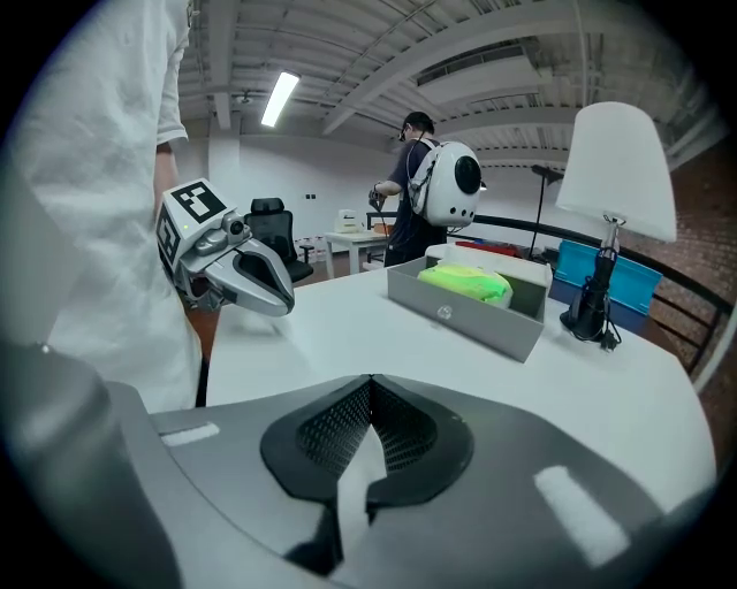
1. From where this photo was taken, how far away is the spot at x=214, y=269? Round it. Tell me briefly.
Somewhere near 15 centimetres.
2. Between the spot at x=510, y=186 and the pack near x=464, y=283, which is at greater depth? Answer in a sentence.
The farther one is the spot at x=510, y=186.
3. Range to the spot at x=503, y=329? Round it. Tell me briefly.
Depth: 17 centimetres.
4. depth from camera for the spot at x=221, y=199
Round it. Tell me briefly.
Estimated at 17 centimetres.
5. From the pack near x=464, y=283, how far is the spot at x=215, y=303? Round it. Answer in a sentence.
I'd say 34 centimetres.
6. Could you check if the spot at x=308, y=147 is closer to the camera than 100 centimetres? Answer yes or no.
no
